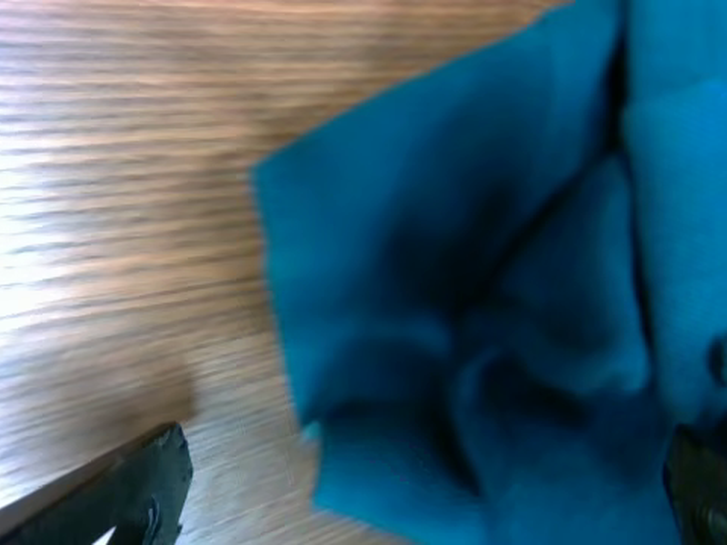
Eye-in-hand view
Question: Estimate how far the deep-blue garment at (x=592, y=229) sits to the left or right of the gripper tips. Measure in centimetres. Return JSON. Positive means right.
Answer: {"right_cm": 3.7}

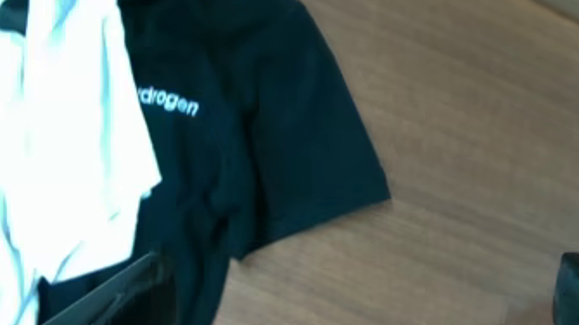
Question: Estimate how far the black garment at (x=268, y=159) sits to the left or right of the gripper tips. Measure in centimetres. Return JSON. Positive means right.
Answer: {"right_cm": -7.6}

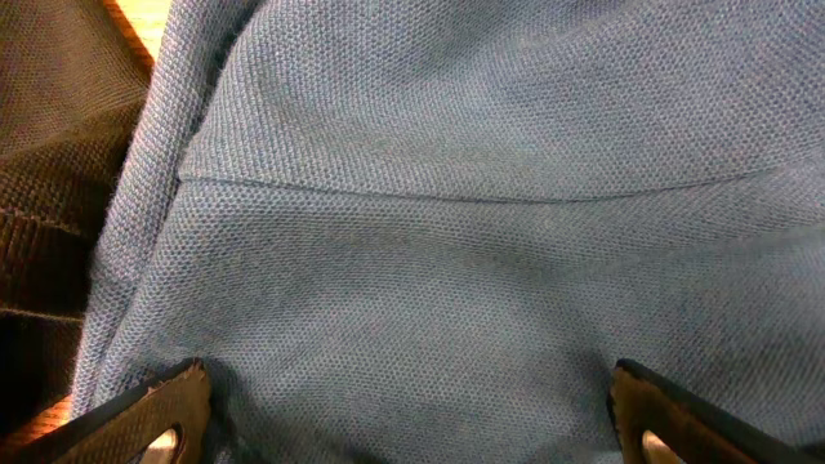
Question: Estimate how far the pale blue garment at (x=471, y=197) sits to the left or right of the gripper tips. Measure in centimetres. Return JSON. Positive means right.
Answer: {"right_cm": 1.4}

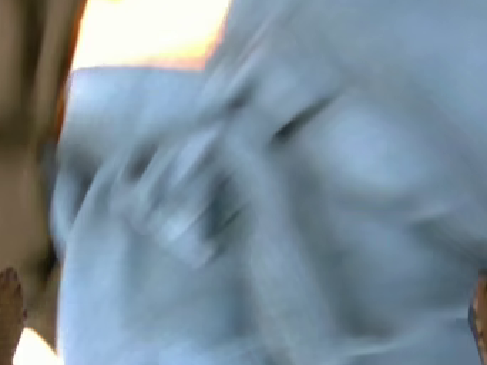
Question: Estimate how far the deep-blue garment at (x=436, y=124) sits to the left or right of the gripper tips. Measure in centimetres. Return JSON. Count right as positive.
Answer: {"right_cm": 9.8}

